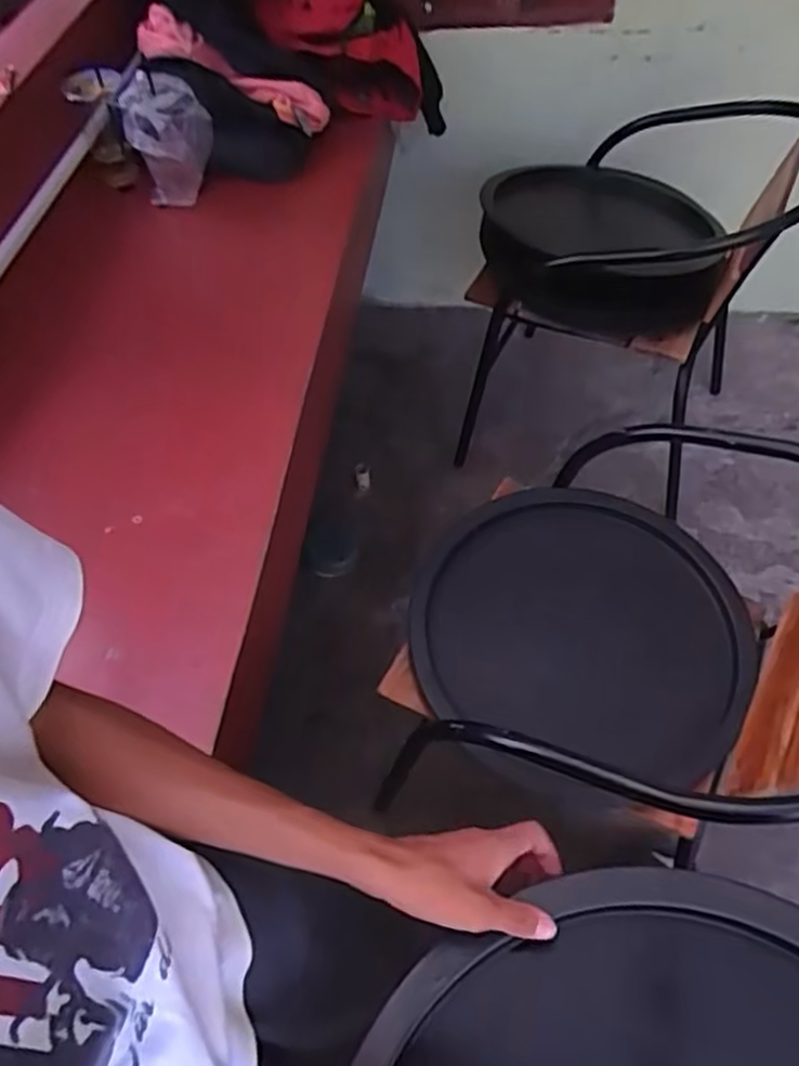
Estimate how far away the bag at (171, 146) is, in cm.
115.5
